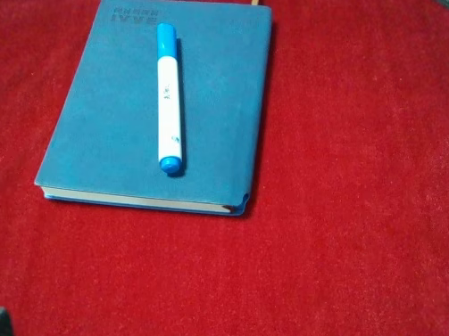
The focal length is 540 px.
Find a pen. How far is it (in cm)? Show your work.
Position in the image: (168, 98)
Opposite edges: (158, 100), (180, 99)
Size in pixels = √((180 − 158)² + (100 − 99)²) = 22 px
Real size ≈ 1.7 cm
Depth = focal length × real size / size in pixels = 540 × 1.7 / 22 = 41.7 cm
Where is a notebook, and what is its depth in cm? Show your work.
Position in the image: (214, 98)
Opposite edges: (69, 93), (261, 113)
Size in pixels = √((261 − 69)² + (113 − 93)²) = 193 px
Real size ≈ 15.1 cm
Depth = focal length × real size / size in pixels = 540 × 15.1 / 193 = 42.2 cm
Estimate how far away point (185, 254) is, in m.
0.37
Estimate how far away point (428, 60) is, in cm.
45.6
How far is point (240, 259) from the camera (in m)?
0.36
